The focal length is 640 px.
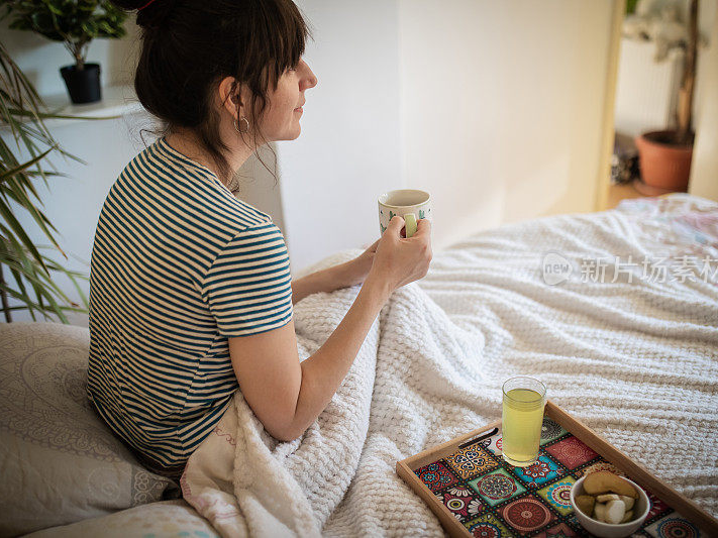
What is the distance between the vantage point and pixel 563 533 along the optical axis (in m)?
0.91

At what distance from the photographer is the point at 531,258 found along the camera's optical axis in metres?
1.76

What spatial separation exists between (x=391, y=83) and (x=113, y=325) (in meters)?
1.58

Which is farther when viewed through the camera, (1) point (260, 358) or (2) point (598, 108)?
(2) point (598, 108)

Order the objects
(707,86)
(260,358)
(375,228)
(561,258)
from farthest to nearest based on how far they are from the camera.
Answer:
(707,86) → (375,228) → (561,258) → (260,358)

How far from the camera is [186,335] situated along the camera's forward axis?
37.4 inches

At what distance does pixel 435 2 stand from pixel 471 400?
1.89 metres

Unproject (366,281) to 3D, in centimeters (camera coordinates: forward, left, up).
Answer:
(111, -1, -2)

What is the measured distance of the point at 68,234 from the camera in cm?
220

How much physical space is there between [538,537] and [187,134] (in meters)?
0.81

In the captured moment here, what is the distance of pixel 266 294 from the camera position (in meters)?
0.91

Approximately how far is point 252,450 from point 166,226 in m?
0.36

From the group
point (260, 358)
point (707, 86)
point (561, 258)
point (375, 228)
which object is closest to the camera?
point (260, 358)

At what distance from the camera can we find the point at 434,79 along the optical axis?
2.69 meters

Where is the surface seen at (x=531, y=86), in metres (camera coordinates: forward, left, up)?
(2.97, -0.80, 0.85)

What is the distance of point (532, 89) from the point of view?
9.78 ft

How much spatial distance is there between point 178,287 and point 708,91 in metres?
2.94

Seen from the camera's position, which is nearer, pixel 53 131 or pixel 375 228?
pixel 53 131

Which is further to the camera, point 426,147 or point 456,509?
point 426,147

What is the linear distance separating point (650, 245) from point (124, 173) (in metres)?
1.40

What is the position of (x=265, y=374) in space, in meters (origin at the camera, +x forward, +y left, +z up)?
(0.95, 0.14, -0.16)

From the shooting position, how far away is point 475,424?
1.19 metres

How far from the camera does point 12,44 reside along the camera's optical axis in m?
1.98
